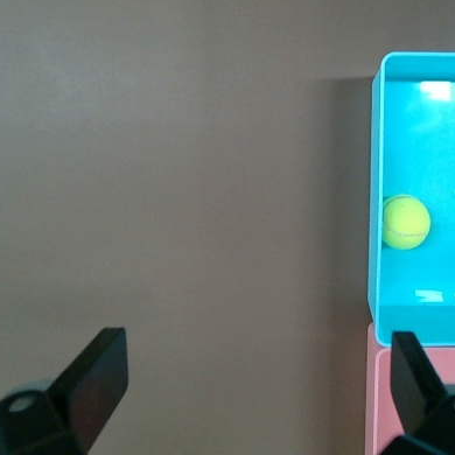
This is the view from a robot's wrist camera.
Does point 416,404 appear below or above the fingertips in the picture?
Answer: Below.
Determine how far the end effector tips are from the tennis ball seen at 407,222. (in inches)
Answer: About 15.2 in.
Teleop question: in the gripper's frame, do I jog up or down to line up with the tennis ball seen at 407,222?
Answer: Down.
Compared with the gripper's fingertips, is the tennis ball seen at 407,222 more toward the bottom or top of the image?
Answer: Top.
